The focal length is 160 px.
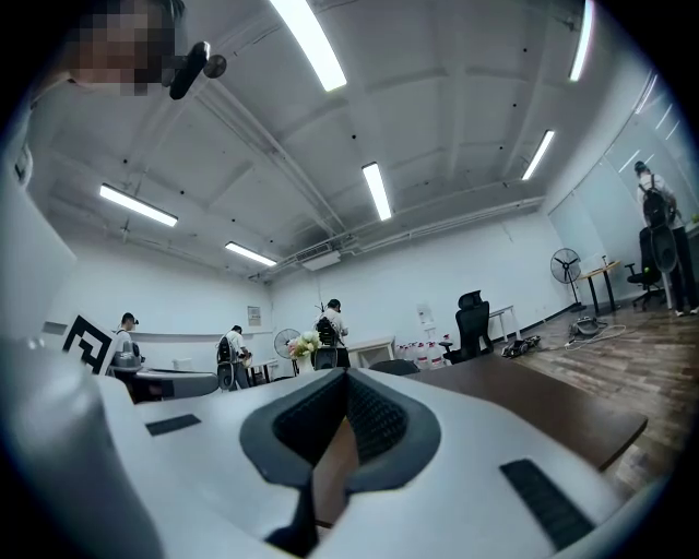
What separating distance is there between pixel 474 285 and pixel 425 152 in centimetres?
268.9

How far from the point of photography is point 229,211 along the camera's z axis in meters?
2.306

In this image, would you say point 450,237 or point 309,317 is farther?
point 309,317

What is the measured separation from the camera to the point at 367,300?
3.654m

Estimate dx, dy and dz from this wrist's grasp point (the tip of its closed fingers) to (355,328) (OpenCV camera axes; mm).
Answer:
(149, 877, 3512)

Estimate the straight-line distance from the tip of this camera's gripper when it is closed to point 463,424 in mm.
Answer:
81

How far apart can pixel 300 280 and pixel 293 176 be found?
2.738 metres

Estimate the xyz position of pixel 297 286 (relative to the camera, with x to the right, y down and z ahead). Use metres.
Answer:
(-1.410, 0.006, 4.414)

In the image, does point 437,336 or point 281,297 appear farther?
point 281,297

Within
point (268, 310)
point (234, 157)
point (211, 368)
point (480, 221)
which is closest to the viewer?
point (234, 157)

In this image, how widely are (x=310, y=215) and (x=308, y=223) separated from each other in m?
0.389

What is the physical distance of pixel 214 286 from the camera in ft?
10.079

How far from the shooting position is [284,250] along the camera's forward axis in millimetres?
3880

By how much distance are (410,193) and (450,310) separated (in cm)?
259.5

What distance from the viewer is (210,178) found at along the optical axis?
166.3 centimetres

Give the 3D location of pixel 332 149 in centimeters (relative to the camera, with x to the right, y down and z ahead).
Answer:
(-24.1, -200.6, 199.8)

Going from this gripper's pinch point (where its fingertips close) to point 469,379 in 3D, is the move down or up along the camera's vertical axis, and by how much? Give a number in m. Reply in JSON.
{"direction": "down", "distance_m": 0.310}

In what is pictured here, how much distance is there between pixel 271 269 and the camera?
12.923 ft

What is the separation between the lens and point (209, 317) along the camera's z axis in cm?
280.3

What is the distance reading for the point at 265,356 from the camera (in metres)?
3.823

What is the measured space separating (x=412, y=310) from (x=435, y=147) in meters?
3.101

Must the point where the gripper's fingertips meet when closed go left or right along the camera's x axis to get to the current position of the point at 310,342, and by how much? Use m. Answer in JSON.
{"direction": "left", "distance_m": 0.183}

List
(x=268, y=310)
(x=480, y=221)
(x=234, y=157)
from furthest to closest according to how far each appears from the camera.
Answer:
(x=268, y=310)
(x=480, y=221)
(x=234, y=157)

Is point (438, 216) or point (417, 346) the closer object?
point (417, 346)

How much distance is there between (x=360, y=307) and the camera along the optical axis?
12.072 ft

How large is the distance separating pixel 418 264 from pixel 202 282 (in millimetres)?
4656

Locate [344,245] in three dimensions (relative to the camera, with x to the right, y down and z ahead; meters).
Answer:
(-0.100, -0.909, 3.570)
